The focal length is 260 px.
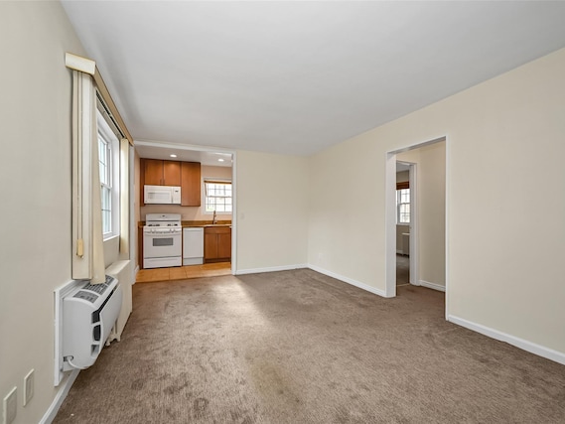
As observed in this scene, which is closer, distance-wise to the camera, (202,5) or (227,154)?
(202,5)

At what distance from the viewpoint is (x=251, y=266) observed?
16.4 ft

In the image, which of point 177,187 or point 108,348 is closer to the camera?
point 108,348

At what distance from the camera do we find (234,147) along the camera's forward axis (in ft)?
15.6

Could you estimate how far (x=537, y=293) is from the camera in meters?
2.15

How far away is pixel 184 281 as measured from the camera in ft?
14.6

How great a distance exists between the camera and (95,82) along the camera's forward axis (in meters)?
1.81

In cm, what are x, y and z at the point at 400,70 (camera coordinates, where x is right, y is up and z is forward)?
(102, 122, 226)

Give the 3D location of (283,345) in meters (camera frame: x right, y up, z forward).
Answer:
(0.01, -1.19, 2.30)

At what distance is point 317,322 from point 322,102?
7.91ft

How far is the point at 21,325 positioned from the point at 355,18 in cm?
244

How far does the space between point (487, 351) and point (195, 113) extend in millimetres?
3783

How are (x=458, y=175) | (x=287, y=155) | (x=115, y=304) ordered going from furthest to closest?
1. (x=287, y=155)
2. (x=458, y=175)
3. (x=115, y=304)

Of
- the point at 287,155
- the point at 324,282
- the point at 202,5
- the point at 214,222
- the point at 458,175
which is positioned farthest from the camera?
the point at 214,222

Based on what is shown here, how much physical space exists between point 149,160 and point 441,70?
5505 mm

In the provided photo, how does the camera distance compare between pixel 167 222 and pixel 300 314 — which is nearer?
pixel 300 314

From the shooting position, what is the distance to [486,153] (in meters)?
2.48

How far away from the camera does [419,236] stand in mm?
4251

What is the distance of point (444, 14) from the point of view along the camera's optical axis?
163 centimetres

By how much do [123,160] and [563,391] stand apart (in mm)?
4465

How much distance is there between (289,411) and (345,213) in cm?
327

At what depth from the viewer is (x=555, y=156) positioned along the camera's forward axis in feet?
6.73

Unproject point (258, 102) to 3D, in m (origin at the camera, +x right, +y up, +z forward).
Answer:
(-0.27, 1.22, 2.88)
